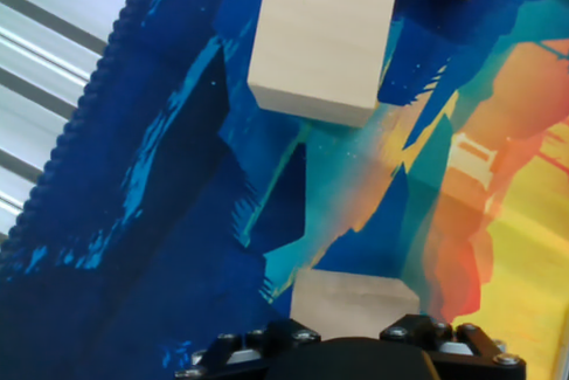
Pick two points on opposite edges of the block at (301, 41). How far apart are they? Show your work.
Physical size ≈ 6.1 cm
Edge pixels: (256, 33), (383, 57)
Size in pixels = √((383 - 256)² + (57 - 33)²) = 129 px
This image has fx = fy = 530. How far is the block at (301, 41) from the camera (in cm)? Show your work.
Depth = focal length · physical size / size in pixels = 530 · 6.1 / 129 = 25.1 cm
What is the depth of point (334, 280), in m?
0.296
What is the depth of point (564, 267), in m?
0.314
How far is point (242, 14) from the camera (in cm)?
30.4
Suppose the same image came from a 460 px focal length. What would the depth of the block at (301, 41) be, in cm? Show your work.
Depth = focal length · physical size / size in pixels = 460 · 6.1 / 129 = 21.8 cm
